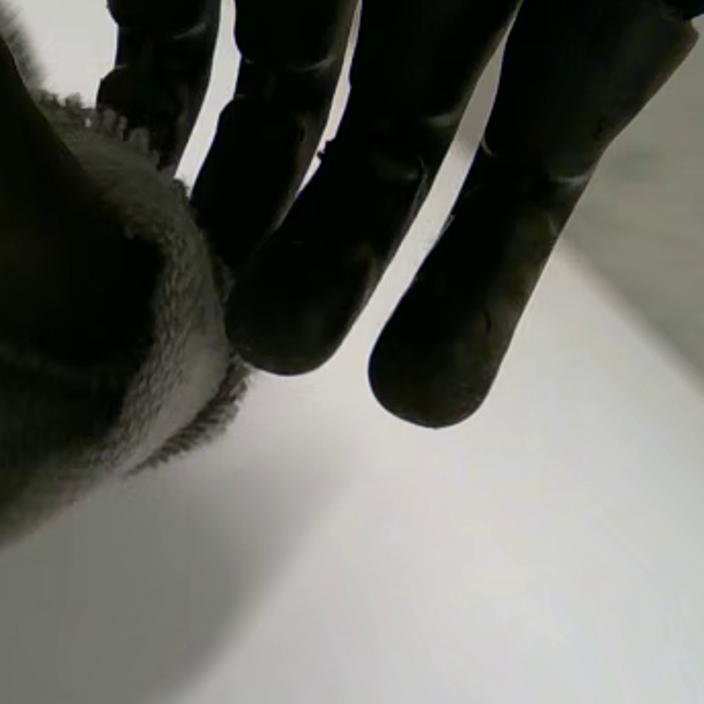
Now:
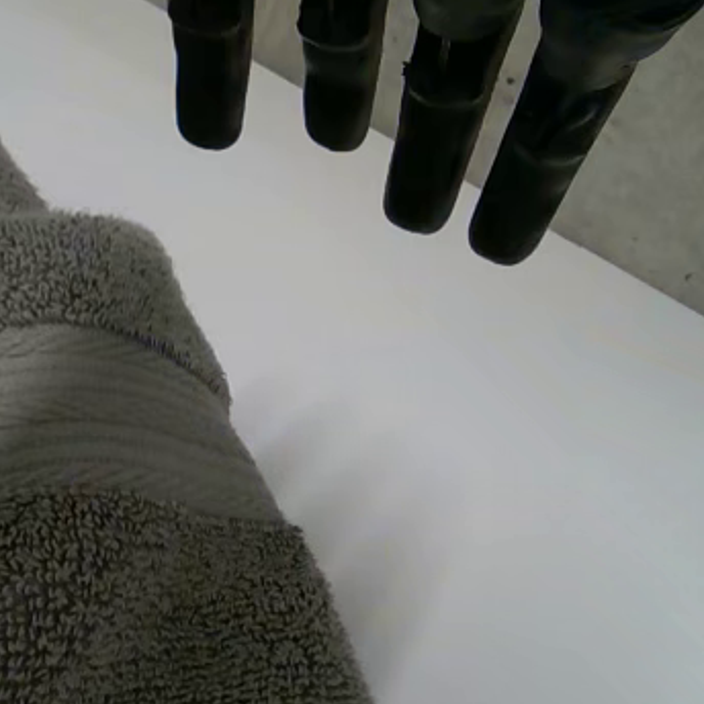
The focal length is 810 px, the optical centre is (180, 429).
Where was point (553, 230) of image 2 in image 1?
[641, 324]
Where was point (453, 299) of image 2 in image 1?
[567, 380]
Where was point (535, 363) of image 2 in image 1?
[644, 473]
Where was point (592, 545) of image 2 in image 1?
out of view
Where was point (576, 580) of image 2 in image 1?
out of view
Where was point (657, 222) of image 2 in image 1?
out of view
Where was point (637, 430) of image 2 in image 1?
out of view
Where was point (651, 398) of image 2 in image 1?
out of view
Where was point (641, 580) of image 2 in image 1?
out of view
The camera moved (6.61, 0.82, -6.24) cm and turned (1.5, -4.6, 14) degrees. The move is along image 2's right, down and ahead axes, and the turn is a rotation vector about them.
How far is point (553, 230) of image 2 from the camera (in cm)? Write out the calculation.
In image 1: (641, 324)
Lens distortion: small
Corrected for the turn = (641, 324) rotated by (-1.5, 4.6, -14) degrees = (689, 219)
Shift in x = 689 − 553 = 136 px
Pixels from centre = 689 − 180 = 509 px
Depth = (focal length × move right − pixels from centre × move ahead) / shift = (810 × 6.61 − 509 × (-6.24)) / 136 = (5354.1 − (-3176.16)) / 136 = 8530.26 / 136 = 62.7 cm
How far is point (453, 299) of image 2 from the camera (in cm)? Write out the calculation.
In image 1: (567, 380)
Lens distortion: small
Corrected for the turn = (567, 380) rotated by (-1.5, 4.6, -14) degrees = (626, 296)
Shift in x = 626 − 453 = 173 px
Pixels from centre = 626 − 180 = 446 px
Depth = (focal length × move right − pixels from centre × move ahead) / shift = (810 × 6.61 − 446 × (-6.24)) / 173 = (5354.1 − (-2783.04)) / 173 = 8137.14 / 173 = 47.0 cm
